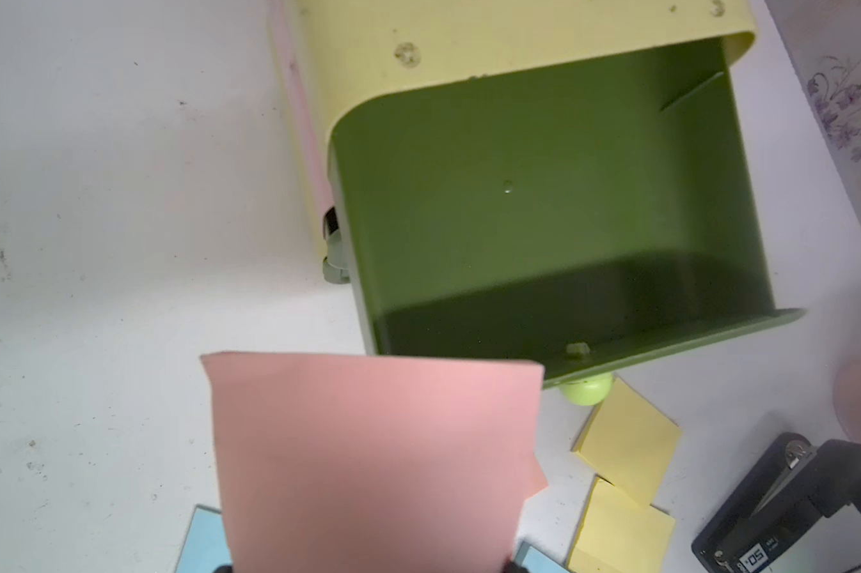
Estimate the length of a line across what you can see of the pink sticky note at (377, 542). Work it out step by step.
Physical span ~ 5.8 cm
Edges: (228, 542), (513, 542)
Apparent span = 513 - 228 = 285 px
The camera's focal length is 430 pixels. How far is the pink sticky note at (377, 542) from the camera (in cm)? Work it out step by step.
Depth = focal length * physical span / apparent span = 430 * 5.8 / 285 = 8.8 cm
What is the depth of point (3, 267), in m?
0.339
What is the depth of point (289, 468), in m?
0.084
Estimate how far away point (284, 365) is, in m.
0.083
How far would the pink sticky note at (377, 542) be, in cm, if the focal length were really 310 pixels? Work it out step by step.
Depth = focal length * physical span / apparent span = 310 * 5.8 / 285 = 6.3 cm
